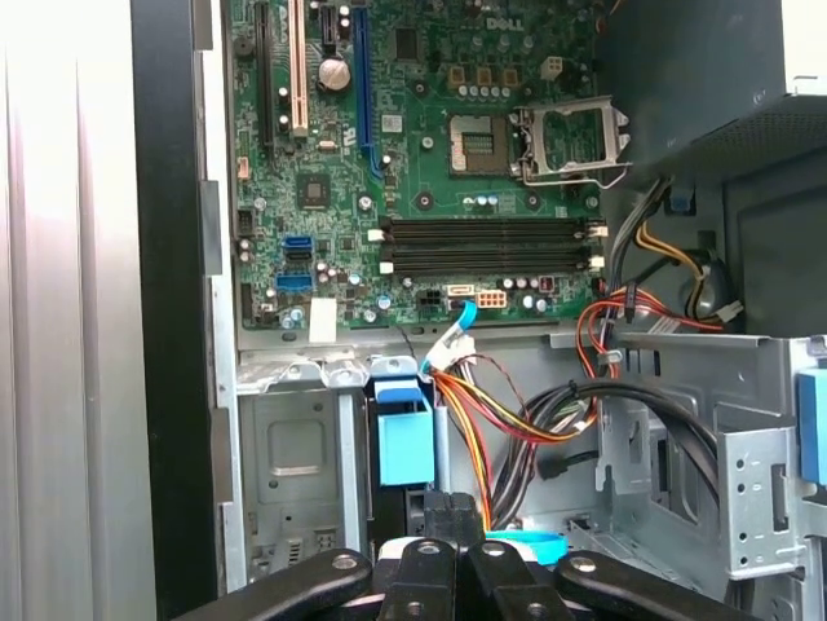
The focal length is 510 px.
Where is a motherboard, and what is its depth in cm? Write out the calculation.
Pixel: (411, 148)
Opposite edges: (235, 165), (606, 156)
Apparent span = √((606 − 235)² + (165 − 156)²) = 371 px
Real span ≈ 24.0 cm
Distance from the camera = focal length × real span / apparent span = 510 × 24.0 / 371 = 33.0 cm
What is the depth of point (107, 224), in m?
0.321
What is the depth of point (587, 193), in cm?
35.2
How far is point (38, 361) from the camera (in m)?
0.313
